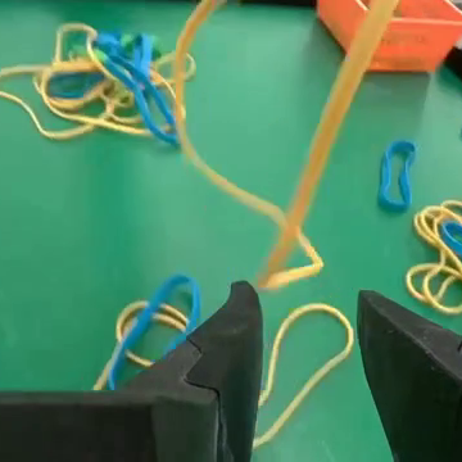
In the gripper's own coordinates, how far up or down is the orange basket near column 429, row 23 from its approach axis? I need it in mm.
up: 102 millimeters
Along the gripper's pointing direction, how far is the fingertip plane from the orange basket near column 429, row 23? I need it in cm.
32.1 centimeters
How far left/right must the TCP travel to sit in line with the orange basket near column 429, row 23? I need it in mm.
right: 130 millimeters
